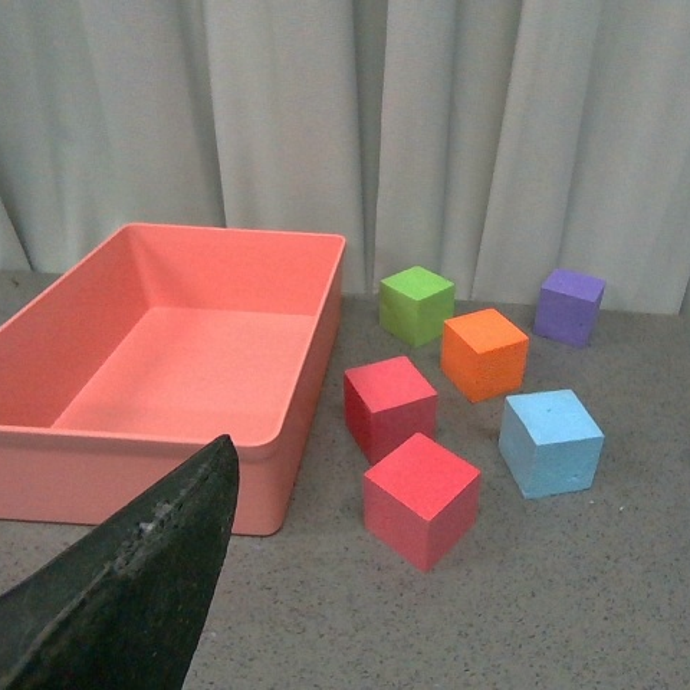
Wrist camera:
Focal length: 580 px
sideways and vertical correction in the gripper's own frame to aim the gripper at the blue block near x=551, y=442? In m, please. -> right by 0.089 m and down by 0.208 m
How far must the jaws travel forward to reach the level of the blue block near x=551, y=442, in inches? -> ~10.3 in
